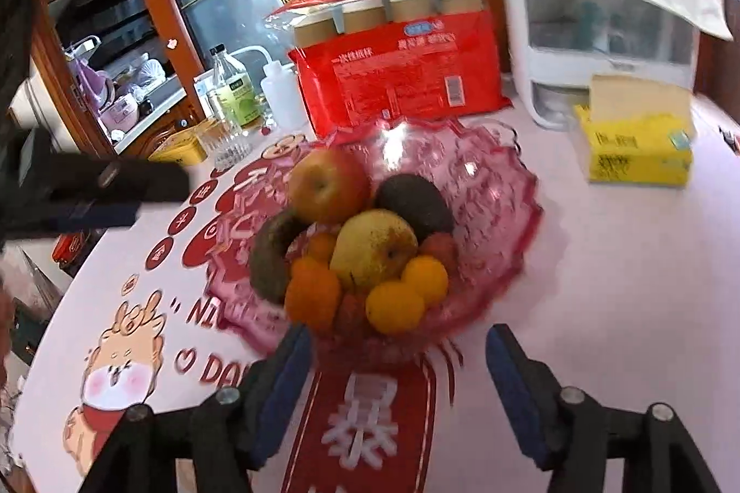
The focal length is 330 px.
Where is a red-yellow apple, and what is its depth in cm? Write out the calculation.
Position in the image: (328, 184)
Edge pixels: (287, 184), (370, 188)
Span in pixels = √((370 - 287)² + (188 - 184)²) = 83 px
Physical span ≈ 6.9 cm
Depth = focal length × physical span / span in pixels = 330 × 6.9 / 83 = 27.4 cm
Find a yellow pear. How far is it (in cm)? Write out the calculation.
Position in the image: (373, 248)
Edge pixels: (336, 276), (408, 224)
Span in pixels = √((408 - 336)² + (276 - 224)²) = 89 px
Physical span ≈ 6.4 cm
Depth = focal length × physical span / span in pixels = 330 × 6.4 / 89 = 23.7 cm
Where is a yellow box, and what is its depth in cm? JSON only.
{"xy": [637, 140], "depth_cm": 26.7}
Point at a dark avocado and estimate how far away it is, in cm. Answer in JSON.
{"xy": [414, 199], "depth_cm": 26.8}
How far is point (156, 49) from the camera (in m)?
1.49
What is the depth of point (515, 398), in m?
0.08
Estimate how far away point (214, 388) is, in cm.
24.1
